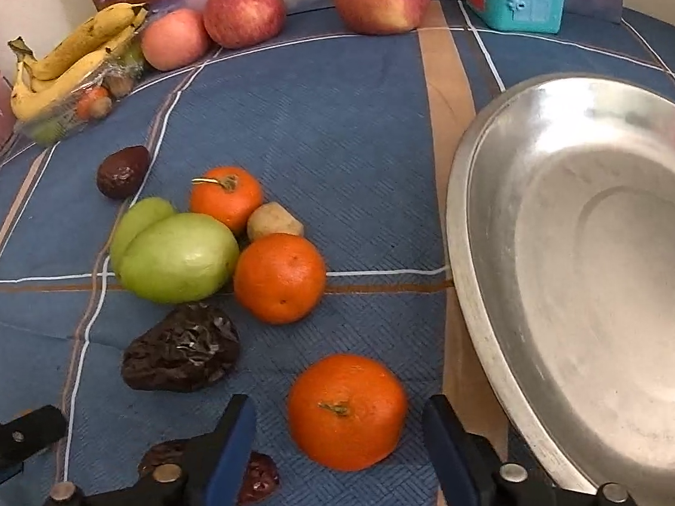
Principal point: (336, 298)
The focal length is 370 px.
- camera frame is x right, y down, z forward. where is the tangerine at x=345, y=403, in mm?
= (3, 28, 104)
